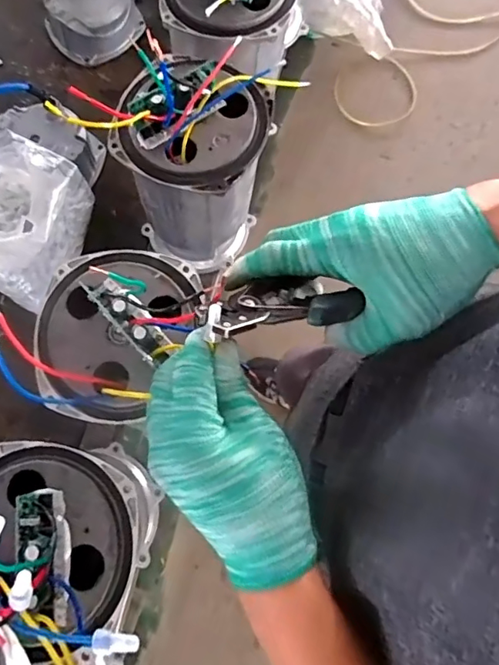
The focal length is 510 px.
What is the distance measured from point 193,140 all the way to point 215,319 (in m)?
0.20

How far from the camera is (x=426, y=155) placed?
170.9 centimetres

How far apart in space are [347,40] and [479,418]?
1.77 m

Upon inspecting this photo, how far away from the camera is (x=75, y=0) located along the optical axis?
63.9 centimetres

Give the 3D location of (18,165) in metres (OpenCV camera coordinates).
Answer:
(-0.269, -0.195, 0.541)

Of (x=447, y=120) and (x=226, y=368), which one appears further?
(x=447, y=120)

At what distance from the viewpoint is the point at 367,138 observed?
1670 mm

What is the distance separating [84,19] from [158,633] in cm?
137.4

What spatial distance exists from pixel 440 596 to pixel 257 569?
96mm

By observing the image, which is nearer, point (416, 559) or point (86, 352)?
point (416, 559)

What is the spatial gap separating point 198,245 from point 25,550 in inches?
13.90

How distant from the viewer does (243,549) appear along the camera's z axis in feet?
0.99

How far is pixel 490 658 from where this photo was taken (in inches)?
8.61

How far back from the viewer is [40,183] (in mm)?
547

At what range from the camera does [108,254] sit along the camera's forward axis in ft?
1.29

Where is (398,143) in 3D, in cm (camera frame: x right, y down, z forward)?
(46.8, -62.0, 168.7)

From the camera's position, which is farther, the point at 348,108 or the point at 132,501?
the point at 348,108

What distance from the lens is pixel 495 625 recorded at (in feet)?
0.73

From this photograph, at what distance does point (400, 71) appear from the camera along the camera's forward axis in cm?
172.1

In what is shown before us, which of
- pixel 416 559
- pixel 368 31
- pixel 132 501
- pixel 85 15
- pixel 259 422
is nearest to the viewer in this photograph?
pixel 416 559

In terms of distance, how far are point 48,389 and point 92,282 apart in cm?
8.7

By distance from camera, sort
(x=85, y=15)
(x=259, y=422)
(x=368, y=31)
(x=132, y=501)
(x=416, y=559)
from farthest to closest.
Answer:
(x=368, y=31) → (x=85, y=15) → (x=132, y=501) → (x=259, y=422) → (x=416, y=559)

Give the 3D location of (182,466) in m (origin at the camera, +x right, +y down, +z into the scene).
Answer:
(-0.039, 0.073, 0.291)
